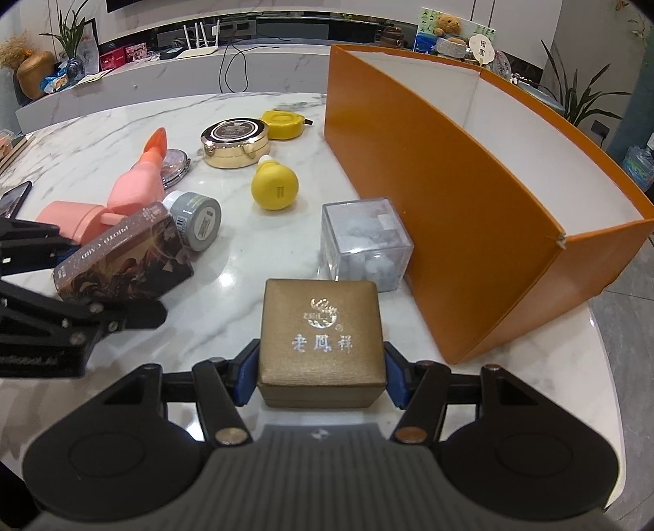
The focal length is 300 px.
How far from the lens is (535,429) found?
0.162 ft

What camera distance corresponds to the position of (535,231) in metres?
0.10

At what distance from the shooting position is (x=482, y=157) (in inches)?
4.43

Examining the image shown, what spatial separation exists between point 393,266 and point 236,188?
16.7cm

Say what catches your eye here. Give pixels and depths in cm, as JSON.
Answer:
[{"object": "orange bin", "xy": [445, 196], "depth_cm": 14.7}, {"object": "gold box", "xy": [321, 341], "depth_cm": 12.3}, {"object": "bench", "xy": [229, 322], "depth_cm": 18.8}]

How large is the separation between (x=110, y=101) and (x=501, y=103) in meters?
1.86

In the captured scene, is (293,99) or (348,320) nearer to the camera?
(348,320)

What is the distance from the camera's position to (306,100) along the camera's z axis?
16.45 inches

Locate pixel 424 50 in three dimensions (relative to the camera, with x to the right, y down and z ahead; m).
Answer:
(0.496, -1.100, 1.141)

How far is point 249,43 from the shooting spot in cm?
117.8

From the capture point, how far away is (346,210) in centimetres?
18.7

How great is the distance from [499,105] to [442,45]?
44.73 inches

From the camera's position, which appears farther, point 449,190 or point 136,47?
point 136,47

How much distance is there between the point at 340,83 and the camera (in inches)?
9.88

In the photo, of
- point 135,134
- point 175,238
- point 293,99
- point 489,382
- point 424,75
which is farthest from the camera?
point 293,99

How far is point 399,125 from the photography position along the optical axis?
0.572ft

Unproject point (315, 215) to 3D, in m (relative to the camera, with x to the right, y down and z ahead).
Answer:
(-0.005, -0.049, 0.250)

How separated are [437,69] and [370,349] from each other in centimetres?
34.7
